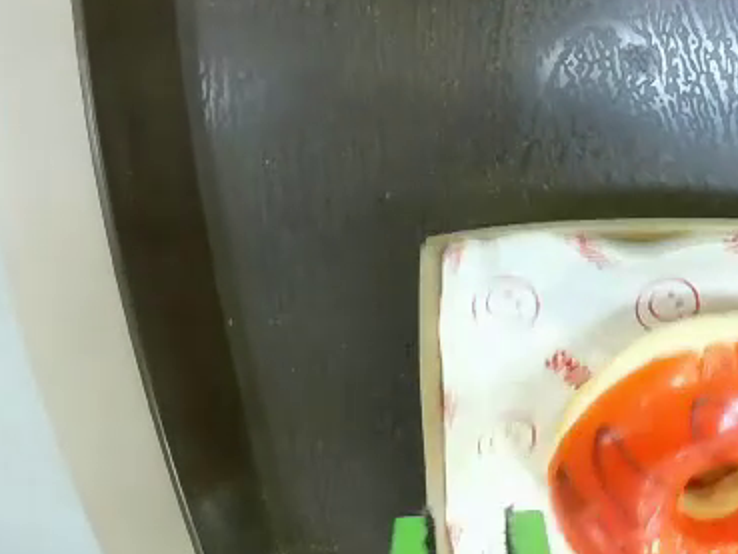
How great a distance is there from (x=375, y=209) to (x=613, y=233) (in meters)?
0.07

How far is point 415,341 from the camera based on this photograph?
21.5cm

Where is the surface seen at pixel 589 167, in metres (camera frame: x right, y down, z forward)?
(0.058, -0.030, 0.187)

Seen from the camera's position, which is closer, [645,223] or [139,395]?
[645,223]

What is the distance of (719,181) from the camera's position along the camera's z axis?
0.18 metres

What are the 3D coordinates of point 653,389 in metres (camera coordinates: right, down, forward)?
(0.068, 0.026, 0.162)

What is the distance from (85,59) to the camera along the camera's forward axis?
0.18 meters

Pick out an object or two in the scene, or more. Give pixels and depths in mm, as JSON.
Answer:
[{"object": "glossy red donut", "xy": [713, 475], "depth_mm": 176}, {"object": "paper-lined cardboard box", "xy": [489, 299], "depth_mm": 189}]

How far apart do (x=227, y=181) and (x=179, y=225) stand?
0.064 feet

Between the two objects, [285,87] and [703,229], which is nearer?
[703,229]

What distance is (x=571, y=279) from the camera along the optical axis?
0.601 ft

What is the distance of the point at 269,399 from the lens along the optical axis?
23.3 cm

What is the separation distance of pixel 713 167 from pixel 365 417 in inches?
5.10

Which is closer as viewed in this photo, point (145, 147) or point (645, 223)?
point (645, 223)

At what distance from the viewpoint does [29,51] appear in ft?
0.69

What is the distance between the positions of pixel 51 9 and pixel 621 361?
19.9 cm

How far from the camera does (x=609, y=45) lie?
0.18 meters

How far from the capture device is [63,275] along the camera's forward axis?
9.18 inches
